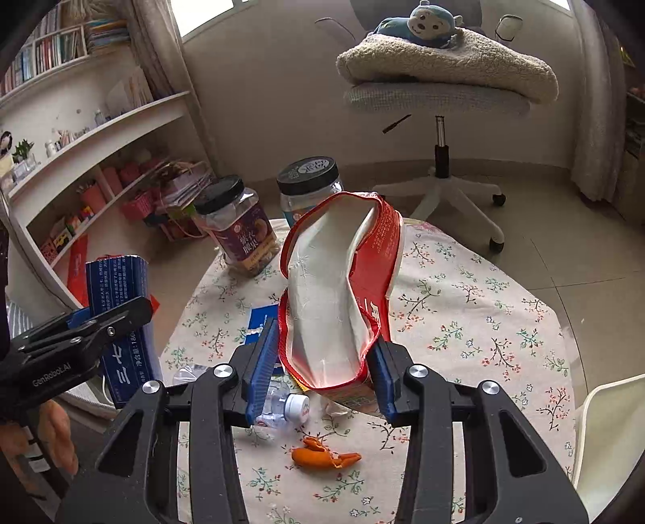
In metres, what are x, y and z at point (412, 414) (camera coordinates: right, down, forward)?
(0.027, 0.046, 0.062)

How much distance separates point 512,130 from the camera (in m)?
0.83

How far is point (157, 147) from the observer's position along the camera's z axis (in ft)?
3.48

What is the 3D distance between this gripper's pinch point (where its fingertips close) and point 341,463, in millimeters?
165

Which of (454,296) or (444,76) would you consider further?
(444,76)

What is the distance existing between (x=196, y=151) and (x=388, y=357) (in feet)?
4.64

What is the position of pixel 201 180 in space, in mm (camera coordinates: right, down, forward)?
(-618, -423, 1116)

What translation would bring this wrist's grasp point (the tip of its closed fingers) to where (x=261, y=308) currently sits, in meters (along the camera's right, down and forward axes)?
(-0.093, 0.030, 0.232)

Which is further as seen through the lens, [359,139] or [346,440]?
[359,139]

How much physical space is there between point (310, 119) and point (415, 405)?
124.2 centimetres

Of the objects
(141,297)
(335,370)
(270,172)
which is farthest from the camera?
(270,172)

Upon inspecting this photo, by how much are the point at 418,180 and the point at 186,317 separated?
2.741 feet

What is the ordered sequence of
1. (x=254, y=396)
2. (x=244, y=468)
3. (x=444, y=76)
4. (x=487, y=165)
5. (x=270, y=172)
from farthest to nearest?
(x=270, y=172)
(x=487, y=165)
(x=444, y=76)
(x=244, y=468)
(x=254, y=396)

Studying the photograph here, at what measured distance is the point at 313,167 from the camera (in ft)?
1.14

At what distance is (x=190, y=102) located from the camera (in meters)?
0.92

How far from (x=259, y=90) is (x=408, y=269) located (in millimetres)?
1135

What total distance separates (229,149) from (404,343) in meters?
1.33

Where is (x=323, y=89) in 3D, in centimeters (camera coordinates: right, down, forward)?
(0.4, -80.2, 94.2)

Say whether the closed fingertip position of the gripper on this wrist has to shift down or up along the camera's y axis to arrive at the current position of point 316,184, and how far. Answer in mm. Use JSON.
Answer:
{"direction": "up", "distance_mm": 144}

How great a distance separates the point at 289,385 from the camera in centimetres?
27.7

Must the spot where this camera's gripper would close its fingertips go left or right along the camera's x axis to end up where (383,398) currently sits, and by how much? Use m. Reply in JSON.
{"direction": "right", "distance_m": 0.020}

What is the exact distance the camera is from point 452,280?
336mm

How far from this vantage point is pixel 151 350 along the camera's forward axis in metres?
0.14

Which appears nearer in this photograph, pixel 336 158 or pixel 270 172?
pixel 336 158

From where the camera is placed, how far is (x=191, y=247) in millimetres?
1165

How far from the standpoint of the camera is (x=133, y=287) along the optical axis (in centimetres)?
13.0

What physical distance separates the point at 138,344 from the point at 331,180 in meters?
0.30
